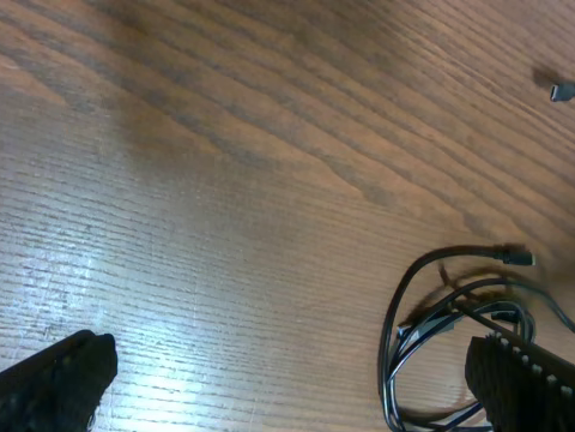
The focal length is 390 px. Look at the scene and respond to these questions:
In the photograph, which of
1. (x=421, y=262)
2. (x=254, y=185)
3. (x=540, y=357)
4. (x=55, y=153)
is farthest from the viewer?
(x=421, y=262)

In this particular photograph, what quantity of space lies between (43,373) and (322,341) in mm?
197

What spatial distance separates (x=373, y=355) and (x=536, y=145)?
0.186 meters

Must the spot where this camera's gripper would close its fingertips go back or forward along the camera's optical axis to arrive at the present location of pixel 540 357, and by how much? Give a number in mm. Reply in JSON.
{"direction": "back", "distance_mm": 19}

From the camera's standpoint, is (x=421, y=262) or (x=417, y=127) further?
(x=421, y=262)

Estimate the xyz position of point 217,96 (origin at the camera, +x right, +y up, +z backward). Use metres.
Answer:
(-0.036, 0.060, -0.198)

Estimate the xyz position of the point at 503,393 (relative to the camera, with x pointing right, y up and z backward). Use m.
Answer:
(0.048, -0.039, -0.085)

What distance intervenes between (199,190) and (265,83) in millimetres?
66

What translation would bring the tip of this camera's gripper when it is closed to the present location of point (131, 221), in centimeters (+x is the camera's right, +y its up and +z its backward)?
(-8.0, 3.1, -10.4)

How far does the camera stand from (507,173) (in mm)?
266

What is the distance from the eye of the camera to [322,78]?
0.696ft

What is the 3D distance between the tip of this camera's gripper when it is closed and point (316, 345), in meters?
0.164

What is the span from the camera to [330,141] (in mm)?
222

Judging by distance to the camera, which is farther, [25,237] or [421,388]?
[421,388]

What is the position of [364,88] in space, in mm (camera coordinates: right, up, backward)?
(44, 73, -221)

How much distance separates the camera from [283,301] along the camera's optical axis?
0.773 feet

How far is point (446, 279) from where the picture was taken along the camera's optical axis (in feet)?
0.888

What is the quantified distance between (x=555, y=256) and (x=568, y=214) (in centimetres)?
3.4

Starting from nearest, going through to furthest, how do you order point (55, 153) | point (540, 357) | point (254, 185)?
1. point (540, 357)
2. point (55, 153)
3. point (254, 185)

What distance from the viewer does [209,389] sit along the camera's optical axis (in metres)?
0.234

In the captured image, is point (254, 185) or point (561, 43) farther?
point (561, 43)

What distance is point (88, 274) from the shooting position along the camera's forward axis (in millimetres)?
199

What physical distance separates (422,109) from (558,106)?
0.113m

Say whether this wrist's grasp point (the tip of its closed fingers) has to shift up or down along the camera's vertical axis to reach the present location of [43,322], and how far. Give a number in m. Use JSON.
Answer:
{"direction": "down", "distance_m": 0.020}

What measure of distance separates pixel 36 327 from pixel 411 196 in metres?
0.223

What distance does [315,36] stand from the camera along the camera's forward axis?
0.206 m

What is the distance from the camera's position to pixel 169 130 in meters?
0.195
